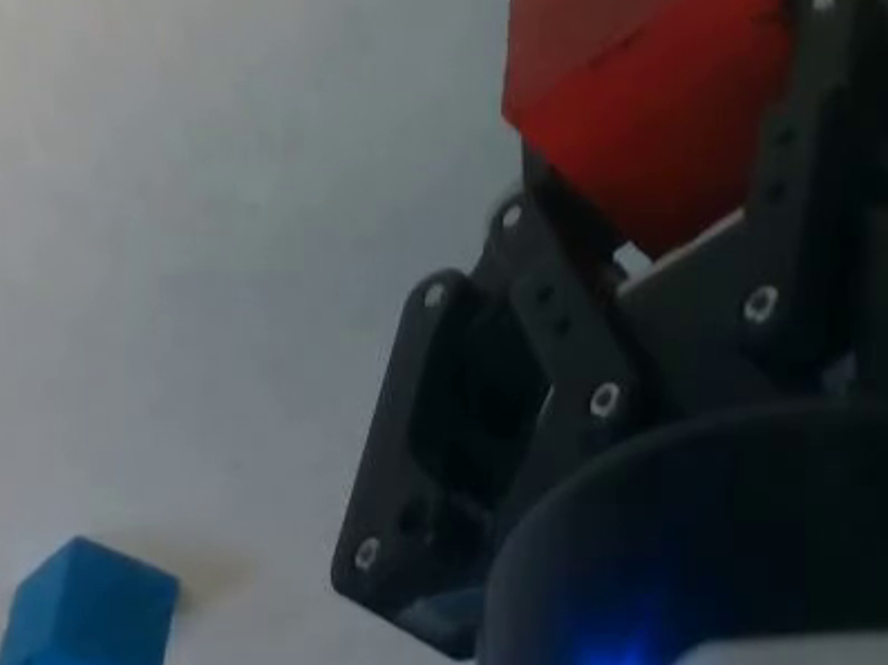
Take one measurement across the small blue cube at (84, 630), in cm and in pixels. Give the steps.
Physical size ≈ 7.1 cm
Edges: (11, 606), (164, 657)
Apparent size = √((164 - 11)² + (657 - 606)²) = 161 px
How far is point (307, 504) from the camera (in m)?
0.551
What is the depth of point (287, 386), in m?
0.502
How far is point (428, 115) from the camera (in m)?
0.415
